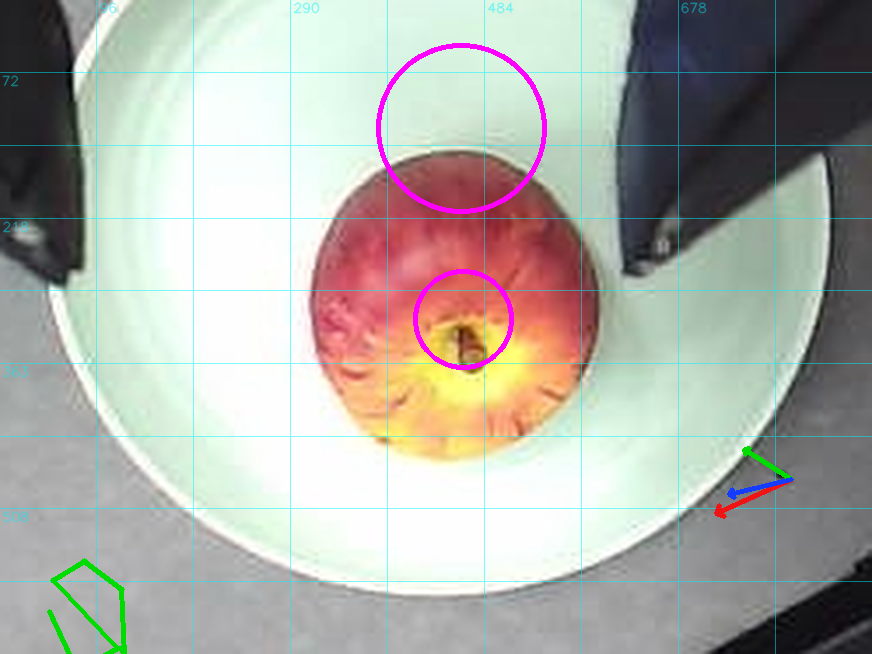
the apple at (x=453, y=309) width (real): 0.068 metres
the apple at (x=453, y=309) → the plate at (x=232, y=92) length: 0.092 metres
